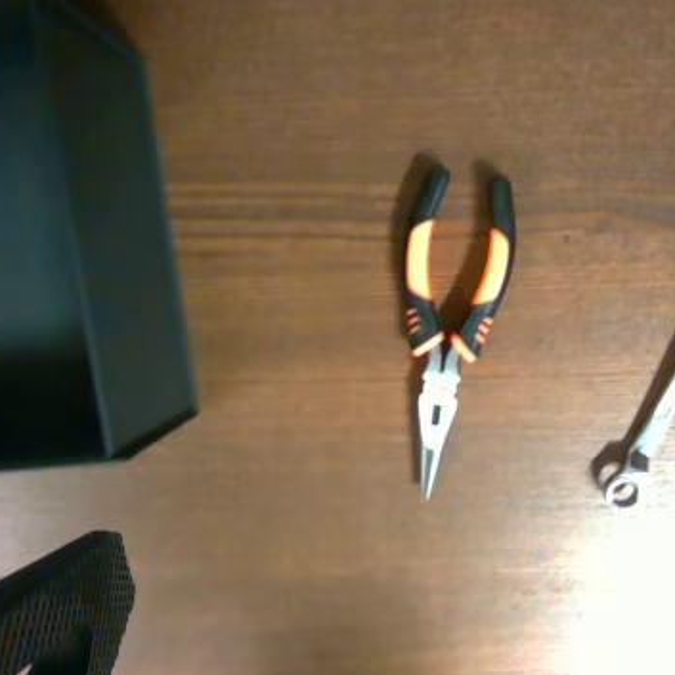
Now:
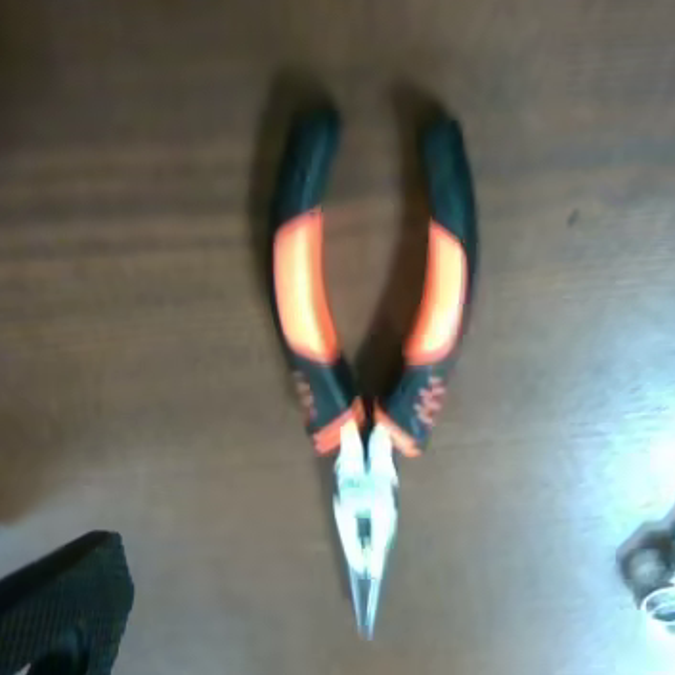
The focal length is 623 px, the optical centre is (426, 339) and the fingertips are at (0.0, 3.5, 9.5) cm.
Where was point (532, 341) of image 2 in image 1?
[541, 311]
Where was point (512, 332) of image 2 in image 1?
[530, 304]
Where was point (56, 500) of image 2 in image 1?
[244, 392]
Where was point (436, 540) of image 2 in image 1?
[475, 440]
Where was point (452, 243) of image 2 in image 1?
[502, 238]
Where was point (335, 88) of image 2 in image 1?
[447, 163]
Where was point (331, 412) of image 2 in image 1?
[428, 332]
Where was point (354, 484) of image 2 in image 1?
[433, 381]
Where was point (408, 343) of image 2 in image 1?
[475, 293]
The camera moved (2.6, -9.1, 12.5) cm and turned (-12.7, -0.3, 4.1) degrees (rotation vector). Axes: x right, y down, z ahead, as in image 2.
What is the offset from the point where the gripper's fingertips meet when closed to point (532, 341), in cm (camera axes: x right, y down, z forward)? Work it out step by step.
In image 1: (541, 311)
Lens distortion: small
Without the rotation = (541, 311) rotated by (12.7, 0.3, -4.1) degrees = (541, 160)
Parallax in y = 160 - 341 = -181 px
Pixels from centre = 160 - 339 = -179 px
Depth = (focal length * move down - pixels from centre * move ahead) / parallax = (623 * (-9.1) - (-179) * 12.5) / (-181) = (-5669.3 - (-2237.5)) / (-181) = -3431.8 / (-181) = 19.0 cm
Right of the camera = (x - centre x) * depth / focal length = (532 - 426) * 19.0 / 623 = 3.2 cm
Down from the camera = (y - centre y) * depth / focal length = (341 - 339) * 19.0 / 623 = 0.1 cm
From the fingertips = (right, down, depth) - fingertips = (3.2, 0.1, 19.0) - (0.0, 3.5, 9.5) = (3.2, -3.4, 9.5) cm
Is that point where the fingertips would close? no
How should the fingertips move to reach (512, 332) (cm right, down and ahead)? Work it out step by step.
In image 1: (530, 304)
Lens distortion: small
Without the rotation = (530, 304) rotated by (12.7, 0.3, -4.1) degrees = (530, 153)
Parallax in y = 153 - 332 = -179 px
Pixels from centre = 153 - 339 = -186 px
Depth = (focal length * move down - pixels from centre * move ahead) / parallax = (623 * (-9.1) - (-186) * 12.5) / (-179) = (-5669.3 - (-2325)) / (-179) = -3344.3 / (-179) = 18.7 cm
Right of the camera = (x - centre x) * depth / focal length = (512 - 426) * 18.7 / 623 = 2.6 cm
Down from the camera = (y - centre y) * depth / focal length = (332 - 339) * 18.7 / 623 = -0.2 cm
From the fingertips = (right, down, depth) - fingertips = (2.6, -0.2, 18.7) - (0.0, 3.5, 9.5) = (2.6, -3.7, 9.2) cm
Is that point where the fingertips would close? no
